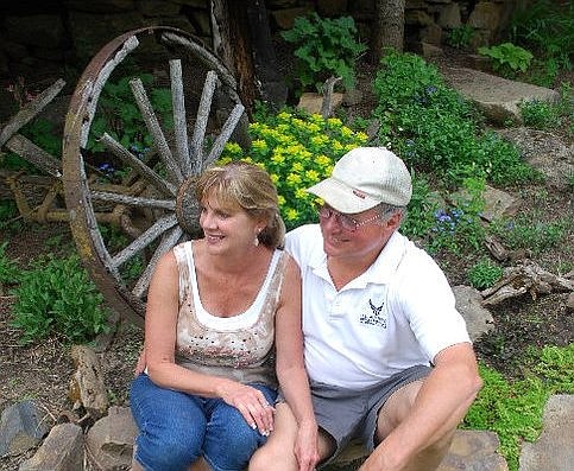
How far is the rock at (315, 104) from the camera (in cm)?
577.0
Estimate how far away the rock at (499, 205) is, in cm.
510.2
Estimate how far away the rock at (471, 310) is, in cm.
407.8
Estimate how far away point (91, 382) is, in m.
3.551
